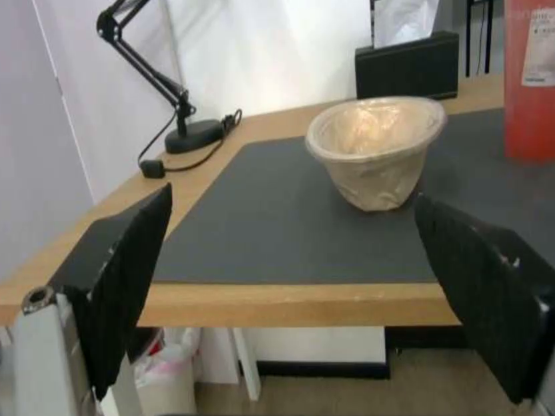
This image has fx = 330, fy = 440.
(1) Which is more close to camera, the point at (x=458, y=180) or the point at (x=452, y=229)?
Solution: The point at (x=452, y=229).
(2) Which is more close to camera, the point at (x=1, y=190) or the point at (x=140, y=80)?
Solution: The point at (x=1, y=190).
(3) Which is more close to camera, the point at (x=356, y=356) or the point at (x=452, y=74)?
Solution: The point at (x=452, y=74).
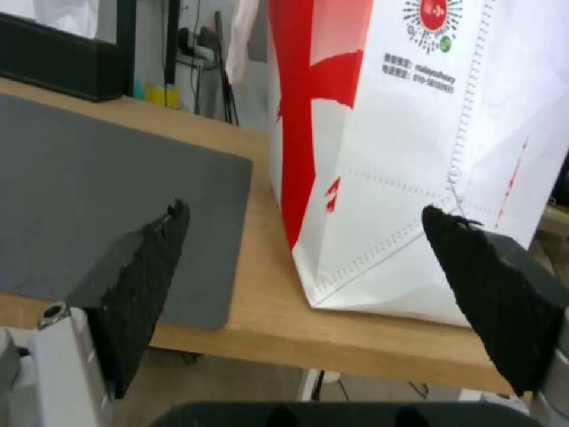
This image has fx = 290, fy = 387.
(4) Which is more close to camera, the point at (x=58, y=120) or the point at (x=439, y=306)?
Solution: The point at (x=439, y=306).
(5) Which is more close to camera, the point at (x=82, y=127) or the point at (x=525, y=237)?
Solution: The point at (x=525, y=237).
